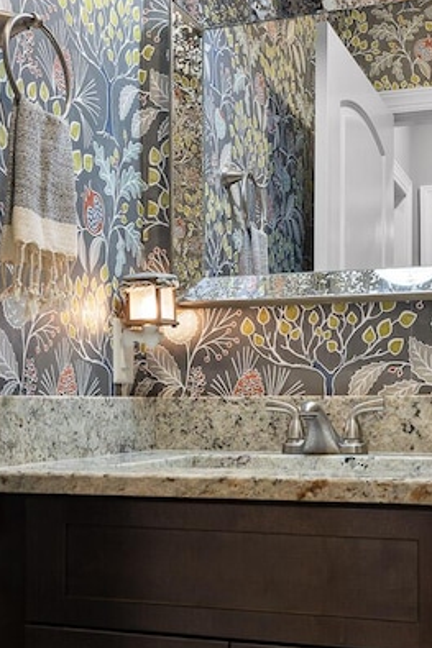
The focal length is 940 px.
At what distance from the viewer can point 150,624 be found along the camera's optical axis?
136cm

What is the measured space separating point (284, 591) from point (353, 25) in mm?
1204

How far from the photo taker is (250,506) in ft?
4.31

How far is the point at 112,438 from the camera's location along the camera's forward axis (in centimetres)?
186

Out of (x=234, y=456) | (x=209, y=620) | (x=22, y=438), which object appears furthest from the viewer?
(x=234, y=456)

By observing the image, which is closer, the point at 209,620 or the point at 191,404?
the point at 209,620

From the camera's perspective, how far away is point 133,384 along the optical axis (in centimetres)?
204

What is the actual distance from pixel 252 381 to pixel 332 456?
272 millimetres

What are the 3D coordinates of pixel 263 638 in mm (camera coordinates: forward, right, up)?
(1289, 66, -443)

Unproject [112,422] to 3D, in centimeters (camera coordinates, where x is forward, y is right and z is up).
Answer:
(186, -20, -20)

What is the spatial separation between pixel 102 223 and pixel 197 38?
0.49 meters

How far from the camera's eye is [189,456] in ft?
6.24

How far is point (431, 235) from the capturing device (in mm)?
1833

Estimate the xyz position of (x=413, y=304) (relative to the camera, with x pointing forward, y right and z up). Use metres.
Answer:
(1.85, 0.39, 0.04)

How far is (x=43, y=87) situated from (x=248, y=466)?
0.79 m

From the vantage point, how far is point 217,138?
2066 millimetres

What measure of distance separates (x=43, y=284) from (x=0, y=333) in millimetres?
163

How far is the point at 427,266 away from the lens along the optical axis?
1.83m

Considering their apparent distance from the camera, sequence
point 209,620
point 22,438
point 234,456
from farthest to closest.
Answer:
point 234,456
point 22,438
point 209,620

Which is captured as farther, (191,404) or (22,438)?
(191,404)

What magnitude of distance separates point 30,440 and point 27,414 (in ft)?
0.15

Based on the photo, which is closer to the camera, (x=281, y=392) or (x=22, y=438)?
(x=22, y=438)

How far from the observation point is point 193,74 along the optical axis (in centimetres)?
210
